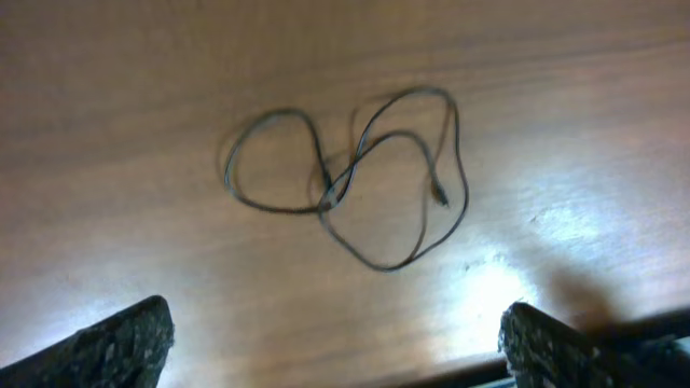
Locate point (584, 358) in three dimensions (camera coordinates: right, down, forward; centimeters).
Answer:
(4.7, 3.2, 6.8)

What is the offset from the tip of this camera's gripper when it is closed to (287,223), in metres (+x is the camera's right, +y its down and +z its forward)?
(-0.057, -0.006, 0.246)

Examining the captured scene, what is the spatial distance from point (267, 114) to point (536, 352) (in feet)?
0.93

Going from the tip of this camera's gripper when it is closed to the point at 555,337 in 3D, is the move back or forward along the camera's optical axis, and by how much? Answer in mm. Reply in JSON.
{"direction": "back", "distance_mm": 19}

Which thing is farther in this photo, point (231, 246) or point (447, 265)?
point (447, 265)

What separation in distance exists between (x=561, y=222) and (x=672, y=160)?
0.459 feet

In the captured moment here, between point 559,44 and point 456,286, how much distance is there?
0.26 m

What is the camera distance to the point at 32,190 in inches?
12.00

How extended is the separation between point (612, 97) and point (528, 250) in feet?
0.59

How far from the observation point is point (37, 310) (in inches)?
12.96

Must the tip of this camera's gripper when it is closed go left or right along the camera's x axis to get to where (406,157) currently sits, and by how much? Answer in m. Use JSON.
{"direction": "right", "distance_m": 0.060}

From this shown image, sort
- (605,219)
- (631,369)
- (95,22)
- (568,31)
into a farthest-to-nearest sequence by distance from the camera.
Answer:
(605,219) > (568,31) > (95,22) > (631,369)

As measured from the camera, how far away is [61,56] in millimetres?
285

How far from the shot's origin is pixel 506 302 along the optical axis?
1.297 feet

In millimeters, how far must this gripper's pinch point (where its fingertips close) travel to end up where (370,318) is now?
300

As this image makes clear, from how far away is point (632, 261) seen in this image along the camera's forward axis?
405 mm

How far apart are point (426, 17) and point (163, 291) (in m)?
0.36

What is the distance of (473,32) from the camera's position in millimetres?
321

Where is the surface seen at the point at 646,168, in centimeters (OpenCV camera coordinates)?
(32.7, -2.8, 37.8)

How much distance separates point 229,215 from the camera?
33.2 centimetres

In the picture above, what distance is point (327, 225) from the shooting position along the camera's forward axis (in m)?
0.35

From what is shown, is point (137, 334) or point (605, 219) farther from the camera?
point (605, 219)

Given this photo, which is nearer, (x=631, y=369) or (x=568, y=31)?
(x=631, y=369)

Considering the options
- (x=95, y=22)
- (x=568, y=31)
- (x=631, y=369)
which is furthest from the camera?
(x=568, y=31)

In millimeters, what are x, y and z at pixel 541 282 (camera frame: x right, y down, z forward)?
(222, 100, 396)

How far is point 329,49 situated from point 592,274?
38.4cm

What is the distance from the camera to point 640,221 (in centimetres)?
39.3
